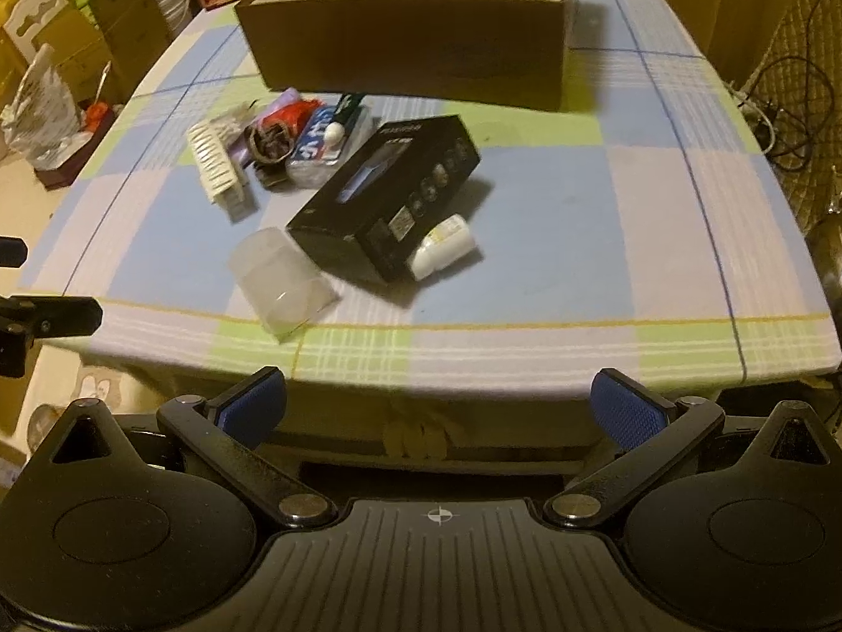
Would someone be mistaken to describe the small white bottle at (444, 244) as bigger than the brown box at (416, 35)?

yes

If a claw at its widest opening fit the brown box at (416, 35) with no room to spare, could it pick up the small white bottle at (444, 244)?

yes

